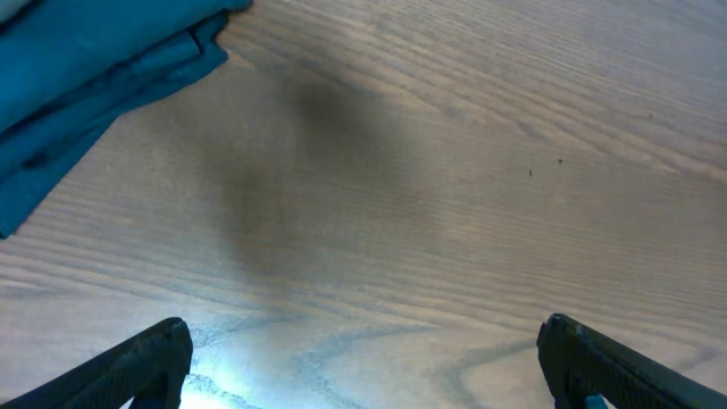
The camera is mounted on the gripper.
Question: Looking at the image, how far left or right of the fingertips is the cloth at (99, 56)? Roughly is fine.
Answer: Left 15 cm.

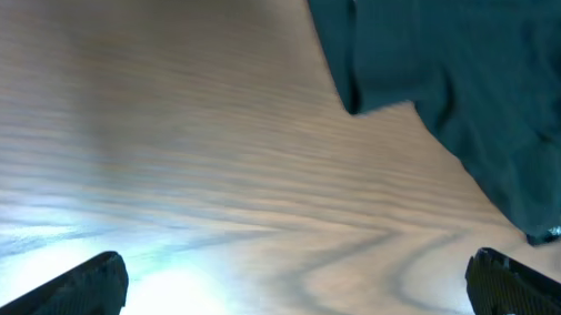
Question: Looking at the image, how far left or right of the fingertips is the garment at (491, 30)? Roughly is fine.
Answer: Right 19 cm.

